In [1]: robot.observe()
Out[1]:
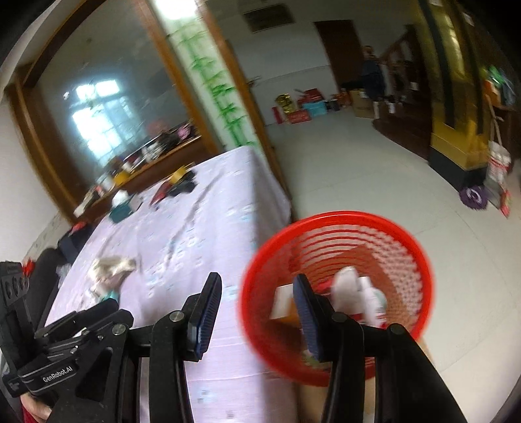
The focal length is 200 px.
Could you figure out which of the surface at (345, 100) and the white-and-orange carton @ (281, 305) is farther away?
the surface at (345, 100)
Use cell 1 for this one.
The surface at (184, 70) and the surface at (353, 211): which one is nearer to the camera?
the surface at (353, 211)
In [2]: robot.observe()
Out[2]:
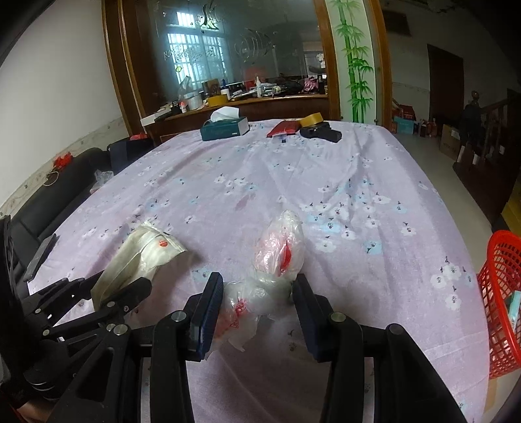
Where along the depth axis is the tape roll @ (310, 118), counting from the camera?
555 mm
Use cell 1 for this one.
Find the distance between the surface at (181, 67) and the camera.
776 mm
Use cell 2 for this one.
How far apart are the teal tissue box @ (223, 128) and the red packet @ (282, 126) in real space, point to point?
185 mm
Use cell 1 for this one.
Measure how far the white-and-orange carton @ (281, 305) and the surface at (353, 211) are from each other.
152 mm
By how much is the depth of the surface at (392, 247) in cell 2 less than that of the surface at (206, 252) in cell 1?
151 mm
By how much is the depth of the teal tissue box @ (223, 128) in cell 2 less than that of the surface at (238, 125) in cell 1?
444 mm
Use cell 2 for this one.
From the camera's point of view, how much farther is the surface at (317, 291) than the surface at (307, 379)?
60 mm
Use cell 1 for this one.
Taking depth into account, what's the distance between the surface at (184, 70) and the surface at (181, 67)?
26 mm
